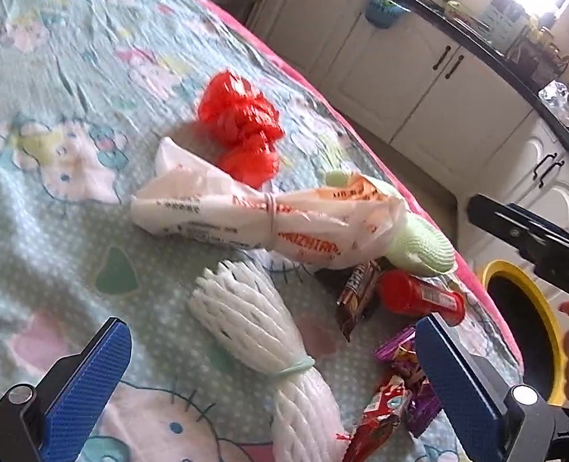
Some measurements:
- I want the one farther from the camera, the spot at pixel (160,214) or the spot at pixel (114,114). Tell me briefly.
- The spot at pixel (114,114) is deeper.
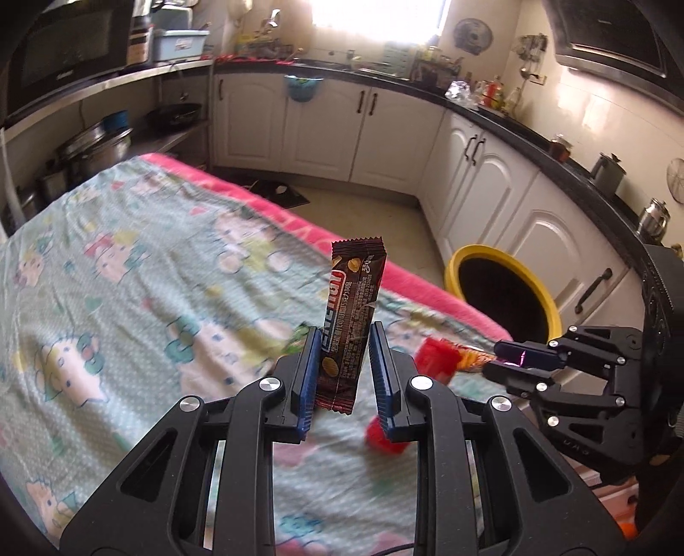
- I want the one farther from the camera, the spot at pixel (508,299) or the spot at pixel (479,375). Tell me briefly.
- The spot at pixel (508,299) is deeper.
